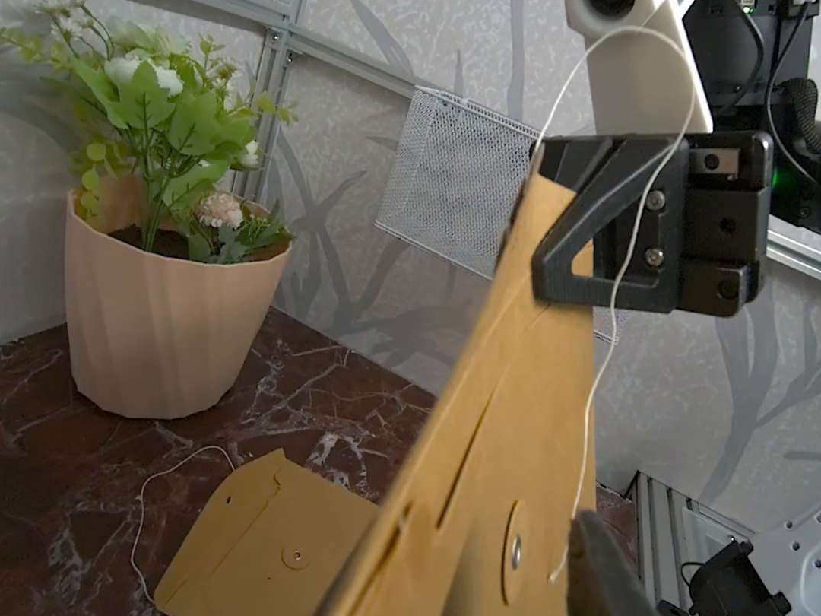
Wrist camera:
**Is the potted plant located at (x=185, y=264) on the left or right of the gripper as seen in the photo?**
left

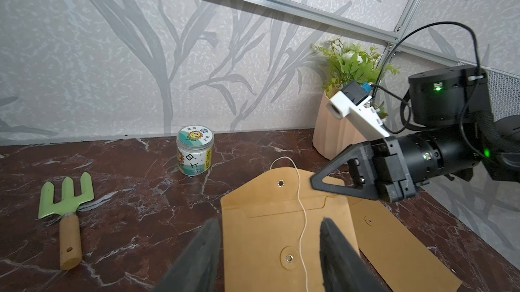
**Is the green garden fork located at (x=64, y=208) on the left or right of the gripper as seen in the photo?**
left

